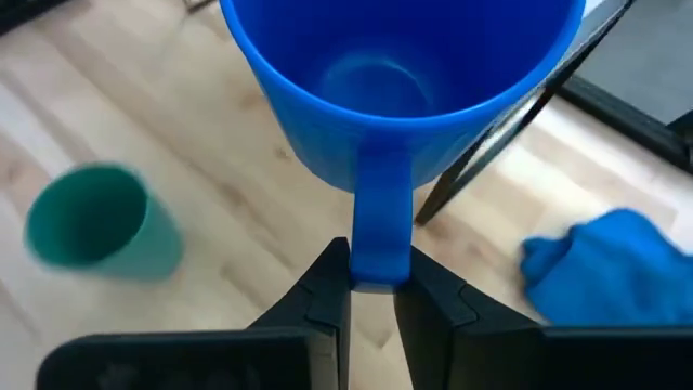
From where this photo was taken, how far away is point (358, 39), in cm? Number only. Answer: 16.0
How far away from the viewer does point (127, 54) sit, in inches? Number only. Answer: 16.8
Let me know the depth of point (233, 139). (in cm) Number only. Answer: 38.3
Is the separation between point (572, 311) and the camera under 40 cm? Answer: yes
